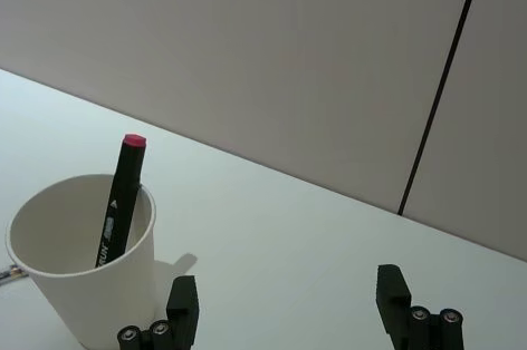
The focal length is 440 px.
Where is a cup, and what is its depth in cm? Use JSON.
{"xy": [54, 231], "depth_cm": 31.1}
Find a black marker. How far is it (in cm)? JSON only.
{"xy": [126, 181], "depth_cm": 27.5}
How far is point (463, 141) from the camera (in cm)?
36.9
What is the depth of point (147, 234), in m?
0.28
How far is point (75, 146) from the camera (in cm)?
52.0
